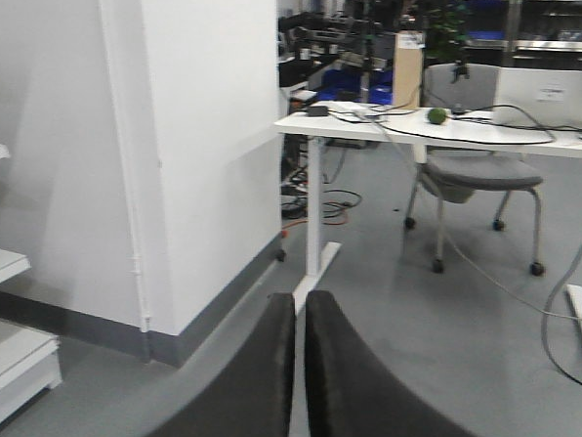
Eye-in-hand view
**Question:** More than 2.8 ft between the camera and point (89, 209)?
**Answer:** Yes.

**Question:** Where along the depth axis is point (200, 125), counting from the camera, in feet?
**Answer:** 4.7

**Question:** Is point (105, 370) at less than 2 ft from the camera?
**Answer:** No.

